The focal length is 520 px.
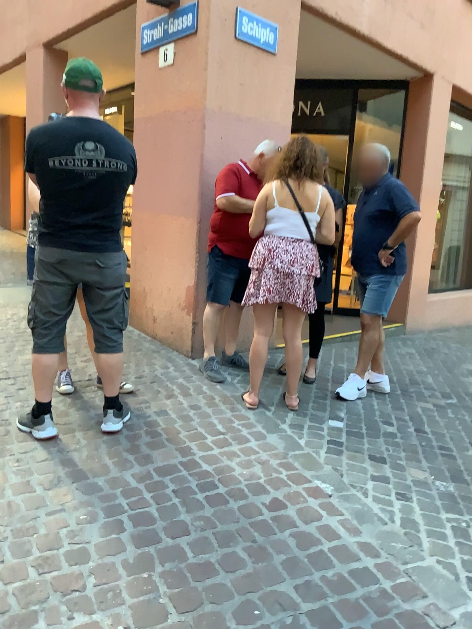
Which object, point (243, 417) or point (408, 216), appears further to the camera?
point (408, 216)

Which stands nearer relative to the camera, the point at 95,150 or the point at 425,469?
the point at 95,150

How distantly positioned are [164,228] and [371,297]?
1.66m

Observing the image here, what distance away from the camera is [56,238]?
2436 millimetres

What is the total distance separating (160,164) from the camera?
13.6ft

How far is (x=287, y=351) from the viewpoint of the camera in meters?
3.30

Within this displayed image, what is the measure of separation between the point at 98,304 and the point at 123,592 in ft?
4.50

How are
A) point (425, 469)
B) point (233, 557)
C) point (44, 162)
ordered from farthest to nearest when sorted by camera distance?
point (425, 469) → point (44, 162) → point (233, 557)

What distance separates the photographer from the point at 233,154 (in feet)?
12.8

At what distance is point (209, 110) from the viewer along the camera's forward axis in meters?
3.70

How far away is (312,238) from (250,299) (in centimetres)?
51

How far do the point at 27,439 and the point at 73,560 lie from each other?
0.89 meters

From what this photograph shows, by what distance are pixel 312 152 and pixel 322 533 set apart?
6.93ft

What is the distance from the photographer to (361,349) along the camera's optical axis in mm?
3598

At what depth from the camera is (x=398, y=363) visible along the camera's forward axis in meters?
4.50

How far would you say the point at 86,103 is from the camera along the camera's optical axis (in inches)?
90.8

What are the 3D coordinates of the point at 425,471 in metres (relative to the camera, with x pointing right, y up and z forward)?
(0.91, -0.78, 2.50)

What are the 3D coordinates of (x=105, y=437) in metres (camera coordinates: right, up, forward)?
(-0.63, -0.63, 2.55)

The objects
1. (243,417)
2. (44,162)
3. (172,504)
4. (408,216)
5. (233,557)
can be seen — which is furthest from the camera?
(408,216)

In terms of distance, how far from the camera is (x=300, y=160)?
9.92 feet

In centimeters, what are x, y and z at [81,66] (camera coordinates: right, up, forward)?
(-67, 104, 227)

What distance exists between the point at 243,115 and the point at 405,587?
329 centimetres

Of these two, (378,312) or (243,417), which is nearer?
(243,417)
